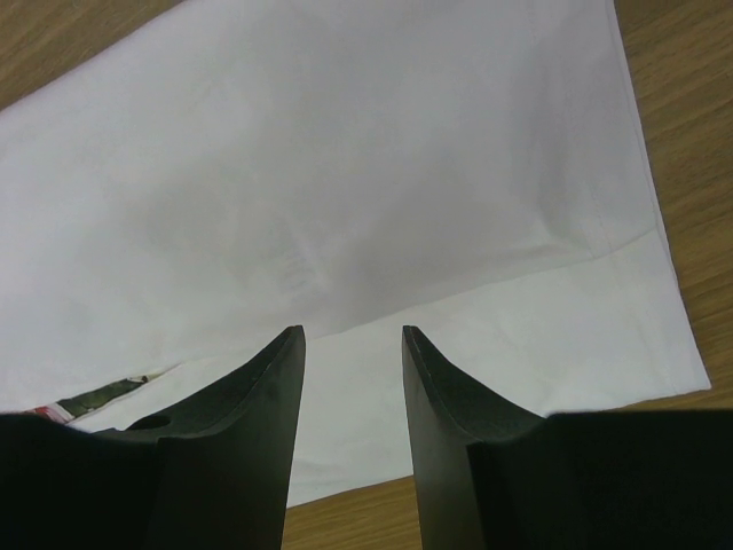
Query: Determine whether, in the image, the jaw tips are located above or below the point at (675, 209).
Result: below
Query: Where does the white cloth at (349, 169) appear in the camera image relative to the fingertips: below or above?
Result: above
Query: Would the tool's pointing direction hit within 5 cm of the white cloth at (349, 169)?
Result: yes
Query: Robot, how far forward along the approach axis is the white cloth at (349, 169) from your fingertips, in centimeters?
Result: 6.2
